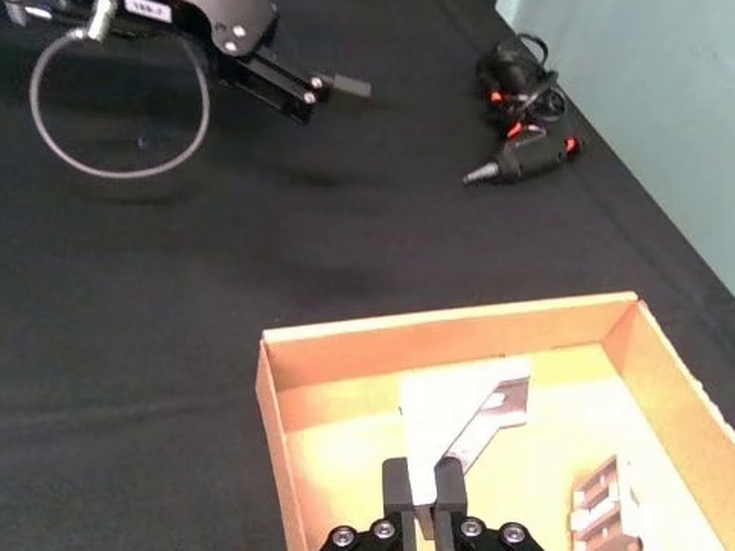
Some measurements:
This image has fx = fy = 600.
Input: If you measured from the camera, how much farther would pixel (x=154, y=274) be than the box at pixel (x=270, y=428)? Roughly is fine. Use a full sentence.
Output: The front-to-back separation from the box at pixel (x=270, y=428) back to pixel (x=154, y=274) is 5 cm.
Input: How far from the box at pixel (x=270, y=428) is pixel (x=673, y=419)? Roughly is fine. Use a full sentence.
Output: Measured point to point, pixel (x=673, y=419) and the box at pixel (x=270, y=428) are 20 cm apart.
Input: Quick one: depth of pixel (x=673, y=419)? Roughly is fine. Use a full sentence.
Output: Measured from the camera, pixel (x=673, y=419) is 30 cm away.
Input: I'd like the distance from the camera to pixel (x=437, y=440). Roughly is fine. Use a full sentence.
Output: Relative to the camera, pixel (x=437, y=440) sits at a depth of 15 cm.
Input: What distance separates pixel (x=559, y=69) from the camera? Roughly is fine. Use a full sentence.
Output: From where the picture was taken, pixel (x=559, y=69) is about 96 cm away.
